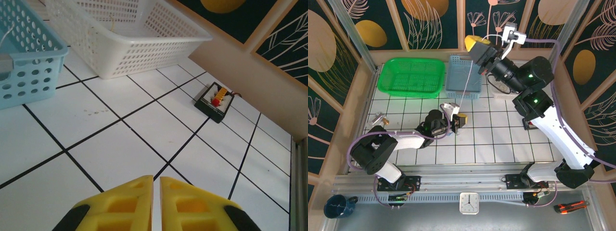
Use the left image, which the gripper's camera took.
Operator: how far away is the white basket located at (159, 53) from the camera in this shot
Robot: 381 mm
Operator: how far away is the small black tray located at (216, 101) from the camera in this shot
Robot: 426 mm
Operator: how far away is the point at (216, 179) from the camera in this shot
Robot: 297 mm
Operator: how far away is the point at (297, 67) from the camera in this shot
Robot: 522 mm
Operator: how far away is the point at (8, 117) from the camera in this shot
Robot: 227 mm
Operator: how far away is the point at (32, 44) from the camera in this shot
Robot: 276 mm
